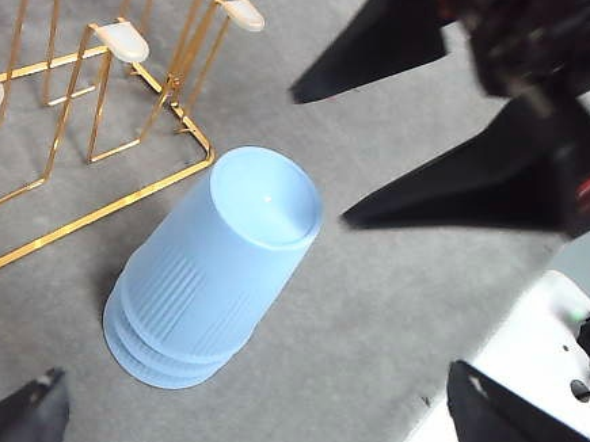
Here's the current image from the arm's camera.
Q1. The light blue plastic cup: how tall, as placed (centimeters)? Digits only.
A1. 15.2

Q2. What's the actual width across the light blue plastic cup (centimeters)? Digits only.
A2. 6.8

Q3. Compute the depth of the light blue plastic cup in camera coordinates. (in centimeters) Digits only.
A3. 29.7

